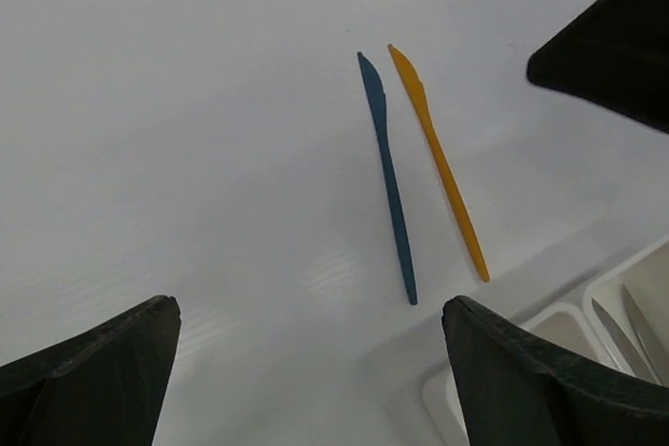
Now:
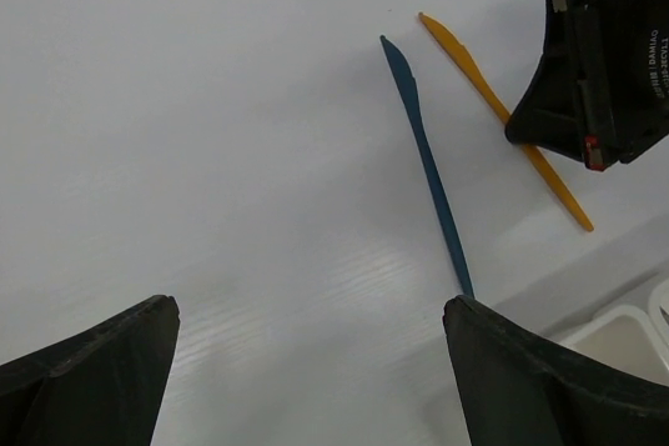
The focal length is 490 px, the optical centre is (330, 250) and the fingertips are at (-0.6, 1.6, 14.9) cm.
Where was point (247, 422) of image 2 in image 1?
[226, 419]
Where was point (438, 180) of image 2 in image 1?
[397, 193]
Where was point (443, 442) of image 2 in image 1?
[402, 436]
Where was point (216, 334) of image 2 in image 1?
[199, 334]
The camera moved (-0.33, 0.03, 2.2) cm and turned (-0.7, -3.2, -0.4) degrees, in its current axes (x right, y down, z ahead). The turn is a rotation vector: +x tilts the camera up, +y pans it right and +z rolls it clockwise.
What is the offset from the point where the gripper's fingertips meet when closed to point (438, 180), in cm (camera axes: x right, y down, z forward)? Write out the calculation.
Match in image 1: (397, 193)
Lens distortion: small, but there's too little parallax to triangulate reliably
Estimated depth: about 31.4 cm
Right of the camera = (x - centre x) * depth / focal length = (438 - 330) * 31.4 / 490 = 6.9 cm
Down from the camera = (y - centre y) * depth / focal length = (180 - 250) * 31.4 / 490 = -4.5 cm
Offset = (right, down, depth) - fingertips = (6.9, -4.5, 31.4) - (-0.6, 1.6, 14.9) = (7.5, -6.1, 16.5) cm
Between the fingers? no
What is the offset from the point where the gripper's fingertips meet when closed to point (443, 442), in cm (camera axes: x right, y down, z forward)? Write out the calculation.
Match in image 1: (402, 436)
Lens distortion: small
Corrected for the turn = (402, 436) rotated by (0.7, 3.2, 0.4) degrees = (429, 432)
Parallax in x = 429 - 443 = -14 px
Pixels from centre = 429 - 330 = 99 px
Depth = (focal length * move right - pixels from centre * move ahead) / parallax = (490 * (-0.33) - 99 * 2.2) / (-14) = (-161.7 - 217.8) / (-14) = -379.5 / (-14) = 27.1 cm
Right of the camera = (x - centre x) * depth / focal length = (443 - 330) * 27.1 / 490 = 6.2 cm
Down from the camera = (y - centre y) * depth / focal length = (442 - 250) * 27.1 / 490 = 10.6 cm
Offset = (right, down, depth) - fingertips = (6.2, 10.6, 27.1) - (-0.6, 1.6, 14.9) = (6.8, 9.0, 12.2) cm
Between the fingers? no
